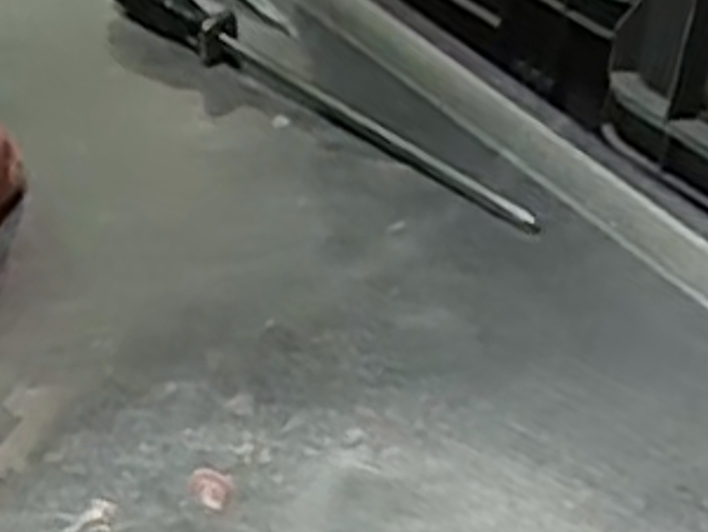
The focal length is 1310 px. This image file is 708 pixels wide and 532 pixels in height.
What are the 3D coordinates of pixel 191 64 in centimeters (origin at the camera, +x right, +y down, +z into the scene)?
(-12.1, -15.0, 100.3)

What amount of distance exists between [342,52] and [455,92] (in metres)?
0.105

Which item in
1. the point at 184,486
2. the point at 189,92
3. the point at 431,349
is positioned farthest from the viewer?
the point at 189,92

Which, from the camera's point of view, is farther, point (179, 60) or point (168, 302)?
point (179, 60)

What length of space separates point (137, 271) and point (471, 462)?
25.2cm

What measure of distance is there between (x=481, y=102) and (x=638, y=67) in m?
0.122

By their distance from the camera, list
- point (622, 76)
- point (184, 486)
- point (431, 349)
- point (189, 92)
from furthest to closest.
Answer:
point (189, 92), point (622, 76), point (431, 349), point (184, 486)

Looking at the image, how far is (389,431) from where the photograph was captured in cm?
75.4

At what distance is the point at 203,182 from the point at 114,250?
9.0cm

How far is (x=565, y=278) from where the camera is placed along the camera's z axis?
0.857 metres

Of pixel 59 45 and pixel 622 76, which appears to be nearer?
pixel 622 76

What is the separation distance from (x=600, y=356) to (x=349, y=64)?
1.113 ft

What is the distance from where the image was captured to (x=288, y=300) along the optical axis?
0.827 metres

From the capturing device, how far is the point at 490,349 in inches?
31.50

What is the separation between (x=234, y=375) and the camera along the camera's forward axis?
2.571 feet

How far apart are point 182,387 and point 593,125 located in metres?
0.348

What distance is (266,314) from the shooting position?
82.1 centimetres

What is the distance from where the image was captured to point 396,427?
2.478ft

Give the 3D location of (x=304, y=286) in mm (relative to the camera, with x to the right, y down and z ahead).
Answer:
(-31, 13, 833)

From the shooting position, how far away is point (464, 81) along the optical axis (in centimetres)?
97.5

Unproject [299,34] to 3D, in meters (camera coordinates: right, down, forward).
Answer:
(-0.041, -0.180, 1.038)

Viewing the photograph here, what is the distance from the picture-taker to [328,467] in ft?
2.413

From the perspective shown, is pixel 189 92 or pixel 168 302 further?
pixel 189 92
